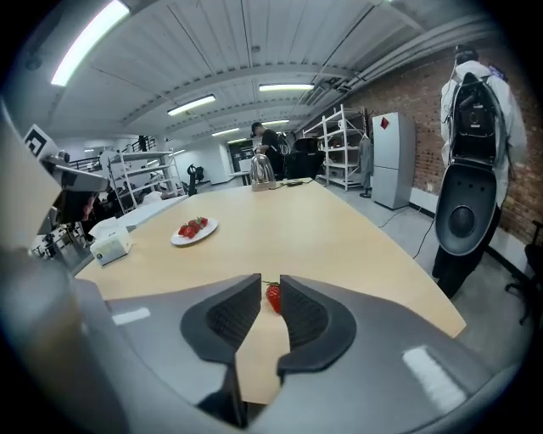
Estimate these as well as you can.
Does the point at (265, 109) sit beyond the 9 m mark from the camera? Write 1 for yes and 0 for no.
0
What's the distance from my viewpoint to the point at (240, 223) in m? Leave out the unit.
0.38
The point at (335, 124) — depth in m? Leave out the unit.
3.21
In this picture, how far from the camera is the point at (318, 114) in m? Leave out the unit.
3.92
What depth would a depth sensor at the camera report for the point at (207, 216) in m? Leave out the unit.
0.49
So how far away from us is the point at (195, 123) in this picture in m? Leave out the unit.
3.38
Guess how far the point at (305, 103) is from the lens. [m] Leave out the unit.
3.34
